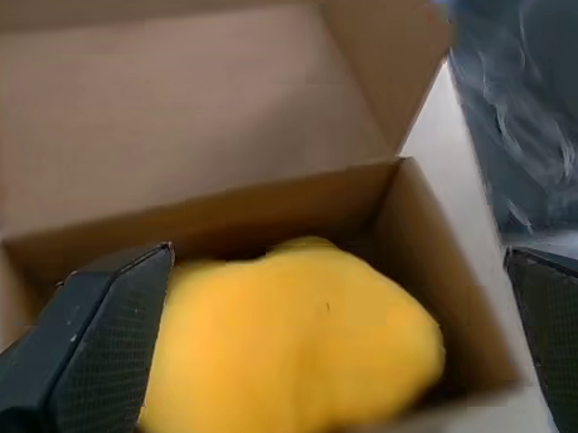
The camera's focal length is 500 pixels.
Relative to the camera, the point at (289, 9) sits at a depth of 28.8 centimetres.
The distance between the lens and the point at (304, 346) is 15.8 centimetres.
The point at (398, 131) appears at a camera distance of 22.9 centimetres.
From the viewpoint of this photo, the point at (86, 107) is 23.5 centimetres away.
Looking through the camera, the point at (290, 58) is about 26.7 centimetres away.
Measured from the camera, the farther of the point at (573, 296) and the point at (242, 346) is the point at (242, 346).
